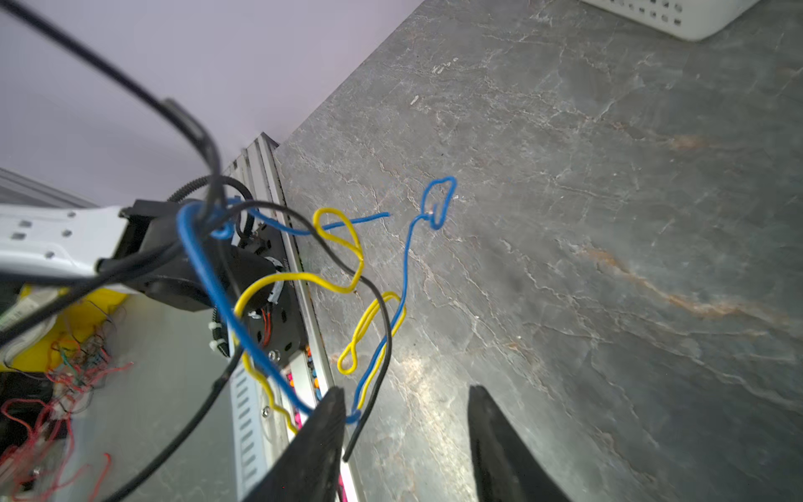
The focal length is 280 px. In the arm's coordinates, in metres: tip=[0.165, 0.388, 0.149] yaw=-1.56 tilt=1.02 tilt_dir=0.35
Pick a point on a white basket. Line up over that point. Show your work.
White basket: at (690, 19)
Where the gripper would land: (493, 396)
Offset right in the picture ~ 0.185 m
Offset up in the picture ~ 0.231 m
Picture right, in the arm's axes = (cos(yaw), sin(yaw)) = (cos(-1.56), sin(-1.56)) = (0.011, -1.000)
Picture up, in the arm's axes = (-sin(yaw), cos(yaw)) = (1.000, 0.011)
Move = offset right * picture right + offset up * picture up = 0.185 * (0.011, -1.000) + 0.231 * (1.000, 0.011) = (0.233, -0.182) m
Target = tip + move = (0.165, 0.388) + (0.233, -0.182) = (0.398, 0.206) m
Length of the move = sqrt(0.233**2 + (-0.182)**2) = 0.296 m
Already lined up (within 0.02 m)? 0.296 >= 0.02, so no
